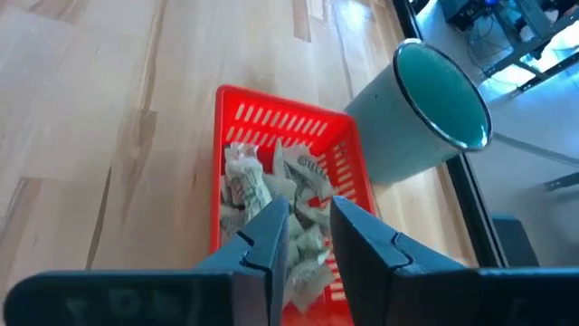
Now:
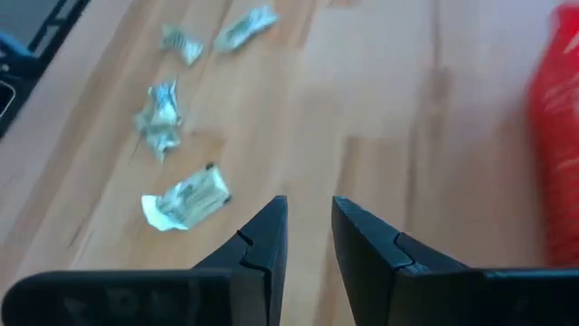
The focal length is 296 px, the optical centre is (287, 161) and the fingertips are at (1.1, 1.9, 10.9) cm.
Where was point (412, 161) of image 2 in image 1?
[104, 202]
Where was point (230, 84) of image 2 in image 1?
out of view
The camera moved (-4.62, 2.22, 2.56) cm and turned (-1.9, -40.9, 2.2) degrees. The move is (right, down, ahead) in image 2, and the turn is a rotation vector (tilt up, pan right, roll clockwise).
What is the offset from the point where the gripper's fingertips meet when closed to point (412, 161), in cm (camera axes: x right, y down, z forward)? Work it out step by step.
Same point in image 1: (104, 202)
Lens distortion: small
Corrected for the turn = (104, 202) rotated by (1.9, 40.9, -2.2) degrees = (336, 189)
Disparity in x = 336 - 412 = -76 px
Pixels from centre = 336 - 287 = 49 px
Depth = (focal length · move right - pixels from centre · move ahead) / disparity = (296 · (-4.62) - 49 · 2.56) / (-76) = (-1367.52 - 125.44) / (-76) = -1492.96 / (-76) = 19.6 cm
Right of the camera = (x - centre x) · depth / focal length = (412 - 287) · 19.6 / 296 = 8.3 cm
Down from the camera = (y - centre y) · depth / focal length = (161 - 161) · 19.6 / 296 = 0.0 cm
From the fingertips = (right, down, depth) - fingertips = (8.3, 0.0, 19.6) - (1.1, 1.9, 10.9) = (7.2, -1.9, 8.7) cm
Between the fingers? no
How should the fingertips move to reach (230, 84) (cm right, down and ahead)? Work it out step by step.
Same point in image 1: out of view, so can't triangulate
Depth by eye ≈ 24.6 cm
Right of the camera = (x - centre x) · depth / focal length = (230 - 287) · 24.6 / 296 = -4.7 cm
Down from the camera = (y - centre y) · depth / focal length = (84 - 161) · 24.6 / 296 = -6.4 cm
From the fingertips = (right, down, depth) - fingertips = (-4.7, -6.4, 24.6) - (1.1, 1.9, 10.9) = (-5.8, -8.3, 13.7) cm
Between the fingers? no
